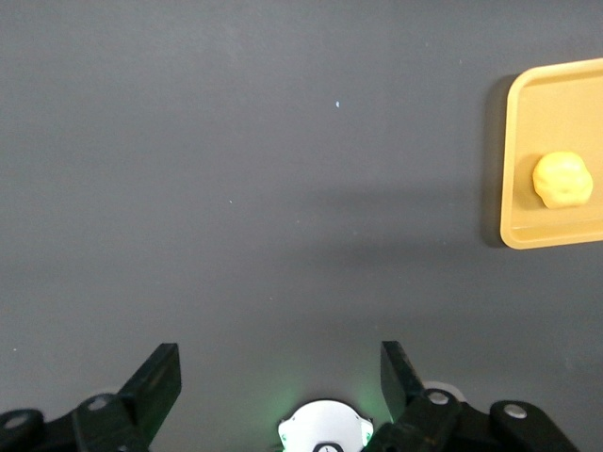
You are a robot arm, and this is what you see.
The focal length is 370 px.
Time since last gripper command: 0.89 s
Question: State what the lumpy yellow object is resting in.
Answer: A yellow tray

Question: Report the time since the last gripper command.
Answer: 0.89 s

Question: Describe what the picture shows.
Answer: A lumpy yellow object sits in a yellow tray on a plain grey surface, with black gripper fingers and a white rounded device at the bottom edge.

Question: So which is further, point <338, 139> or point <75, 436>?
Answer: point <338, 139>

